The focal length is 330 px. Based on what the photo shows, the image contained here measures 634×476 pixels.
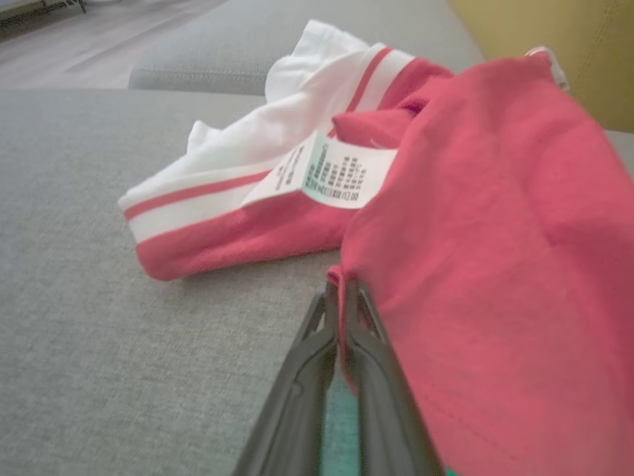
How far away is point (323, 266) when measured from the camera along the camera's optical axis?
13.1 centimetres

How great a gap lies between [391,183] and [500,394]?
0.233 feet

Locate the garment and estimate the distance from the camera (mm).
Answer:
(508, 231), 105 mm

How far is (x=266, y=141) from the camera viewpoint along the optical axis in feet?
0.486

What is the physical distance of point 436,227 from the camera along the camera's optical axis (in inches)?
4.31

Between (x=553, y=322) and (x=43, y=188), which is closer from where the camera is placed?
(x=553, y=322)

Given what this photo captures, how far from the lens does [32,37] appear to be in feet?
6.817

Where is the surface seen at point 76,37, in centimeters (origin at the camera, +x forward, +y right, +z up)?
(203.4, -141.5, 118.2)

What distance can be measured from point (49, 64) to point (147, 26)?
74.9 cm

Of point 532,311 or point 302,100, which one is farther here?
point 302,100

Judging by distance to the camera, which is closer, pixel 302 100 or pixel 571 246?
pixel 571 246

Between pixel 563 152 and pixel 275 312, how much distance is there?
132 mm

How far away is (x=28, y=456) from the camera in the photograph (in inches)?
3.43

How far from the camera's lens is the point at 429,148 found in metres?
0.117

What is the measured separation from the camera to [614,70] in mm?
330

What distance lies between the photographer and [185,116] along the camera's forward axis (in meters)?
0.252

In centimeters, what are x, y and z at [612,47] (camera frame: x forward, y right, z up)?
(32.1, 30.6, 19.8)
